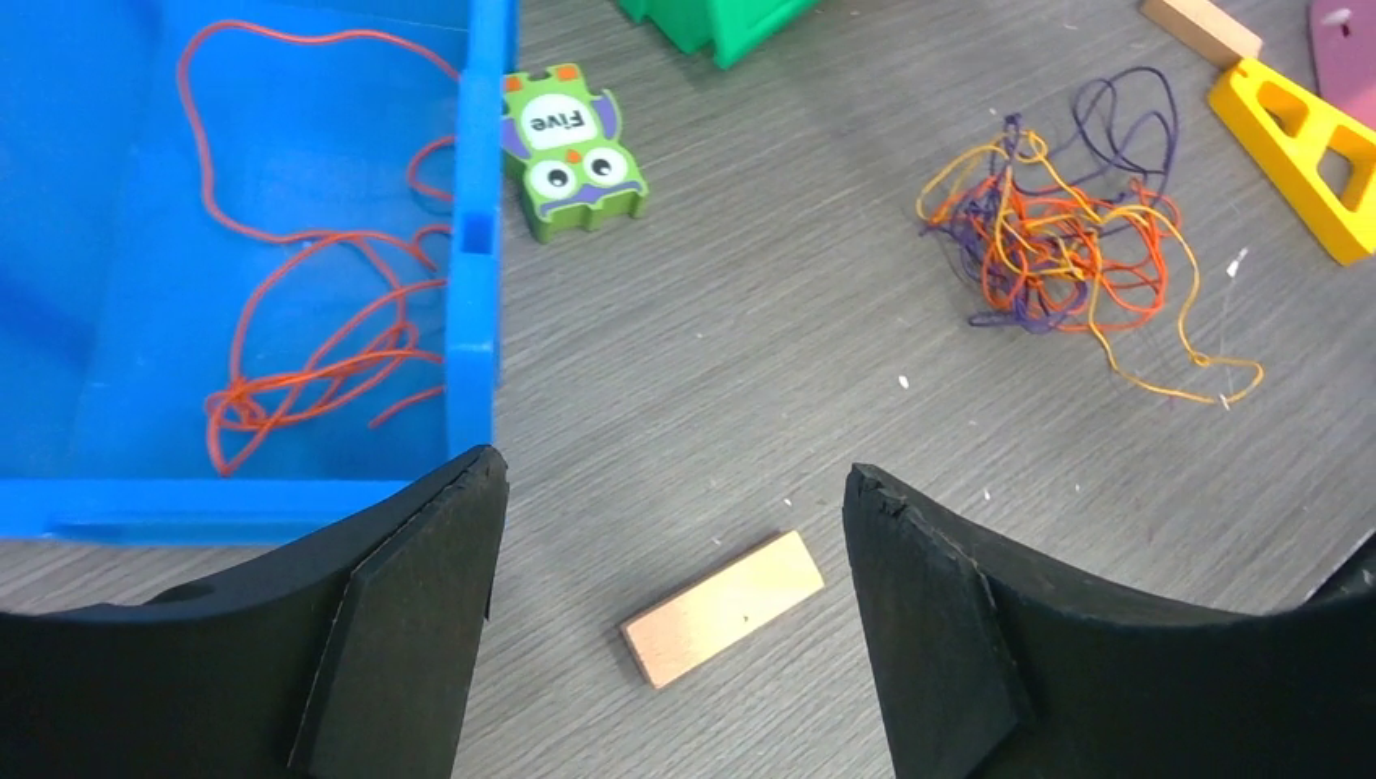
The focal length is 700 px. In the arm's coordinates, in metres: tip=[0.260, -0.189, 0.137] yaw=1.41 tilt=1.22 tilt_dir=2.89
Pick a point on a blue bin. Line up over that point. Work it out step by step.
Blue bin: pixel (130, 276)
Spot straight below the gripper: (603, 547)
Error right in the image: about -0.175 m
Error up in the image: about 0.089 m
Image right, in the arm's axes = (cos(yaw), sin(yaw)) = (cos(1.41), sin(1.41)) = (0.160, 0.987)
Image up, in the arm's axes = (-sin(yaw), cos(yaw)) = (-0.987, 0.160)
Move = error right * image right + error up * image up = -0.175 * (0.160, 0.987) + 0.089 * (-0.987, 0.160) = (-0.116, -0.158) m
New position = tip + move = (0.260, -0.189) + (-0.116, -0.158) = (0.144, -0.347) m
Distance to move = sqrt((-0.116)^2 + (-0.158)^2) = 0.196 m
Already lined up (within 0.02 m)? 0.196 >= 0.02, so no
